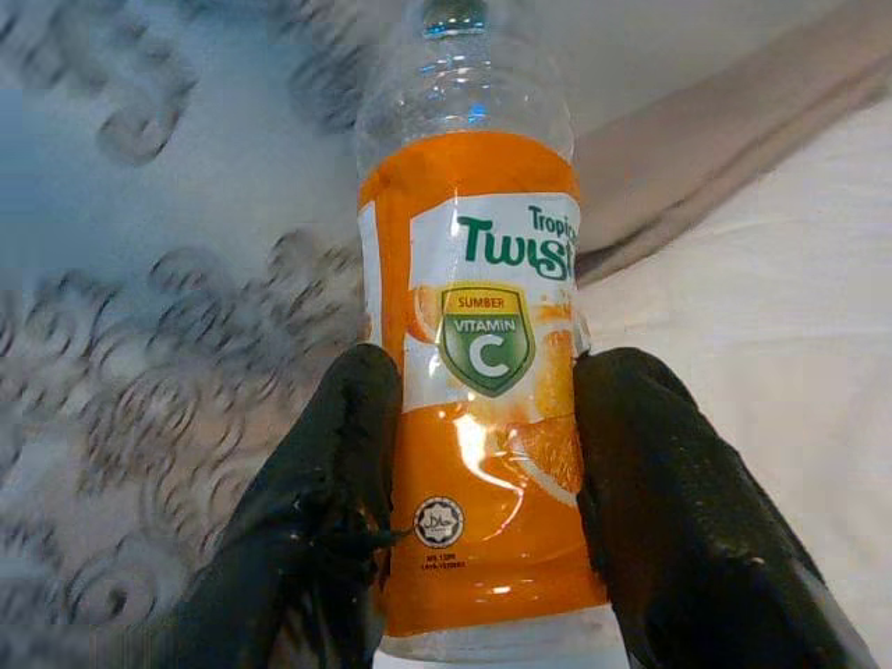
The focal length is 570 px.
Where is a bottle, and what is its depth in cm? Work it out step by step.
Pixel: (468, 198)
Edges: (371, 341), (582, 329)
Apparent span = √((582 - 371)² + (341 - 329)²) = 211 px
Real span ≈ 4.2 cm
Distance = focal length × real span / apparent span = 570 × 4.2 / 211 = 11.3 cm
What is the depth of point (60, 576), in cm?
22.6
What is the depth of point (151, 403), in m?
0.246
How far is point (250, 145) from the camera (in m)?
0.247
